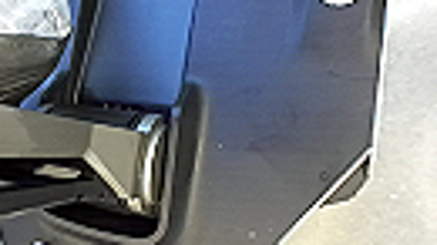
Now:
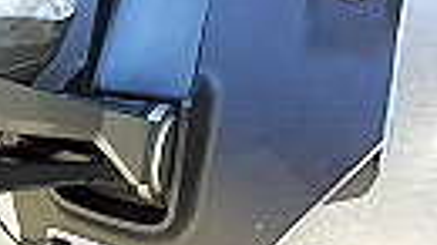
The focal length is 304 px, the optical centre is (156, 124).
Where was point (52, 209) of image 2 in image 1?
[44, 226]
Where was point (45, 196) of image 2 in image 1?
[36, 212]
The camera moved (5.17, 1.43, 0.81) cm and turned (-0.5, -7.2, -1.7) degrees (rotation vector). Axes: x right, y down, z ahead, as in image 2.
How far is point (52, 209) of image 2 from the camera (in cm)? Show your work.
Same point in image 1: (44, 226)
Lens distortion: small
Corrected for the turn = (44, 226) rotated by (0.5, 7.2, 1.7) degrees = (83, 217)
Shift in x = 83 − 52 = 31 px
Pixels from centre = 83 − 156 = -73 px
Depth = (focal length × move right − pixels from centre × move ahead) ÷ shift = (304 × 5.17 − (-73) × 0.81) ÷ 31 = (1571.68 − (-59.13)) ÷ 31 = 1630.81 ÷ 31 = 52.6 cm
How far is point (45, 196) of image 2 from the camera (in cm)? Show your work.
Same point in image 1: (36, 212)
Lens distortion: small
Corrected for the turn = (36, 212) rotated by (0.5, 7.2, 1.7) degrees = (76, 203)
Shift in x = 76 − 45 = 31 px
Pixels from centre = 76 − 156 = -80 px
Depth = (focal length × move right − pixels from centre × move ahead) ÷ shift = (304 × 5.17 − (-80) × 0.81) ÷ 31 = (1571.68 − (-64.8)) ÷ 31 = 1636.48 ÷ 31 = 52.8 cm
